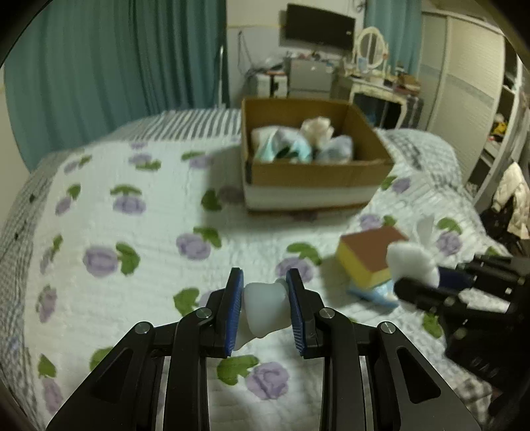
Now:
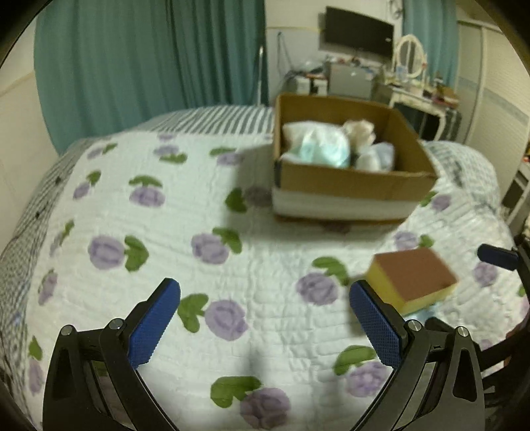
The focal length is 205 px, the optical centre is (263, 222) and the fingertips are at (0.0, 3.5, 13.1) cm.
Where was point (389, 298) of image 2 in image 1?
[357, 272]
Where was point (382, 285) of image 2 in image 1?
[349, 261]
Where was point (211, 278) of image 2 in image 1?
[199, 273]
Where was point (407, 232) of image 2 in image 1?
[371, 214]
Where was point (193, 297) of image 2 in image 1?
[186, 292]
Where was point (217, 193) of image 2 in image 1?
[193, 195]
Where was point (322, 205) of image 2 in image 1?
[289, 197]
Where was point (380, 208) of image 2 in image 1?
[343, 194]
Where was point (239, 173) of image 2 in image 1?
[211, 174]
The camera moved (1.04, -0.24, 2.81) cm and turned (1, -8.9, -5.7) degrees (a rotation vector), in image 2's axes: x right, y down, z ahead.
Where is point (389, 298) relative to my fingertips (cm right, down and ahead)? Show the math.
Match in image 1: (357, 272)
Lens distortion: too large to triangulate
Depth by eye ≈ 15.6 cm
Right of the camera ≈ 11.9 cm
Down from the camera ≈ 7.1 cm
Offset = (right, down, depth) - fingertips = (11.9, 7.1, 15.6) - (0.0, 3.5, 13.1) = (11.9, 3.6, 2.5) cm
Would closing now pinch that exact spot? no
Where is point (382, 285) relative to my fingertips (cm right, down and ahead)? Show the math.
Match in image 1: (349, 261)
Lens distortion: too large to triangulate
Depth by eye ≈ 16.9 cm
Right of the camera ≈ 11.7 cm
Down from the camera ≈ 6.1 cm
Offset = (right, down, depth) - fingertips = (11.7, 6.1, 16.9) - (0.0, 3.5, 13.1) = (11.7, 2.6, 3.8) cm
Would closing now pinch that exact spot? no
